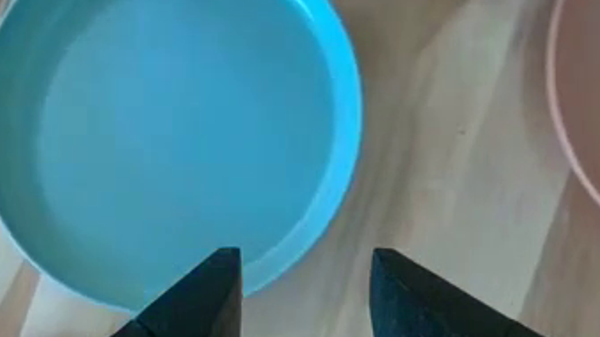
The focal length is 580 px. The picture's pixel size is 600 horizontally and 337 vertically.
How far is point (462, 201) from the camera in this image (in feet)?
0.894

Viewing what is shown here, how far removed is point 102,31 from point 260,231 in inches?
5.12

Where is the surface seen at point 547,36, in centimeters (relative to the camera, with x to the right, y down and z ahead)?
(11.5, -6.1, 27.5)

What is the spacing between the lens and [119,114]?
0.285 m

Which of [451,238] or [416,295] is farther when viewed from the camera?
[451,238]

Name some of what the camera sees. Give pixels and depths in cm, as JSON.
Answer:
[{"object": "blue plate", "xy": [167, 100], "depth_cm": 28.4}]

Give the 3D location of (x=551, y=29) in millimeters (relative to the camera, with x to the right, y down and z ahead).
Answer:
(108, -60, 257)

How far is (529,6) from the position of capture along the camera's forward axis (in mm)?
277

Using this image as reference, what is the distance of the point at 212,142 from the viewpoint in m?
0.281

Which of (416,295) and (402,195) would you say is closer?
(416,295)

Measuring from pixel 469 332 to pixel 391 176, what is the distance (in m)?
0.204

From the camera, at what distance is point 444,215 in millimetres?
273

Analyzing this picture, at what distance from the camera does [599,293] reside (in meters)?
0.266

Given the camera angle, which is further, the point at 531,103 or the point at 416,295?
the point at 531,103

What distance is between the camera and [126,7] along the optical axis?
0.944 feet

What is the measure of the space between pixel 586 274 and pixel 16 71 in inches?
11.35

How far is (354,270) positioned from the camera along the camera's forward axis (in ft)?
0.898
